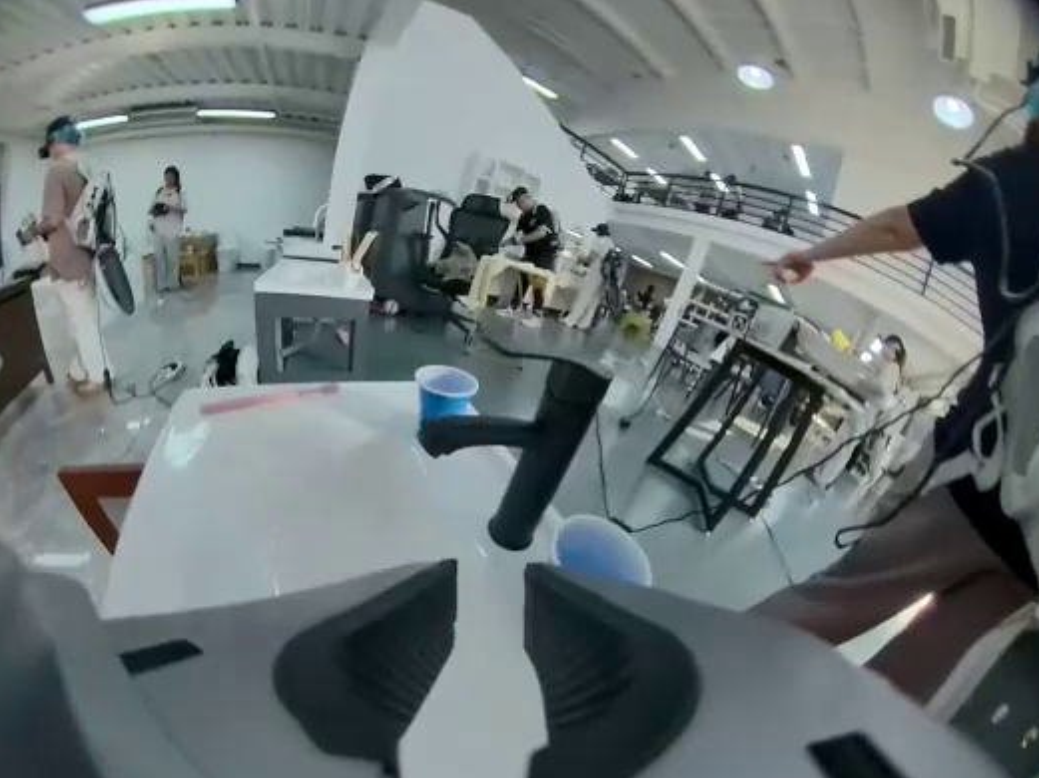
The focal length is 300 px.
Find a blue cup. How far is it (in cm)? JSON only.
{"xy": [447, 389], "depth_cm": 34.6}
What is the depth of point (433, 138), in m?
2.551
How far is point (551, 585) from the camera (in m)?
0.088
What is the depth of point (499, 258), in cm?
171.7
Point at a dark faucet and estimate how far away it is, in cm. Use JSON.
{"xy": [551, 439], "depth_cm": 21.1}
